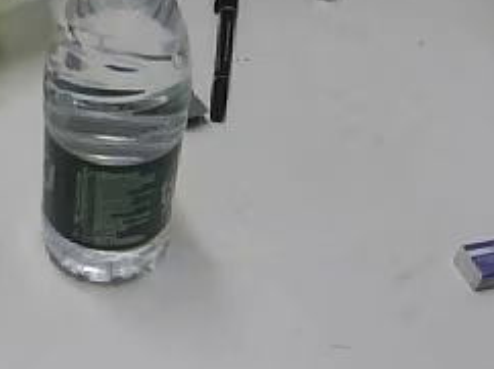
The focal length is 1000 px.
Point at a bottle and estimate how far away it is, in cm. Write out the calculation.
Position in the image: (113, 94)
Opposite edges: (43, 88), (190, 88)
Apparent span = 190 - 43 = 147 px
Actual span ≈ 5.7 cm
Depth = focal length * actual span / apparent span = 1000 * 5.7 / 147 = 38.8 cm
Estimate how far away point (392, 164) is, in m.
0.52
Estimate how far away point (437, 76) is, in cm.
57.2
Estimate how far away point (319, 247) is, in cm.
47.8
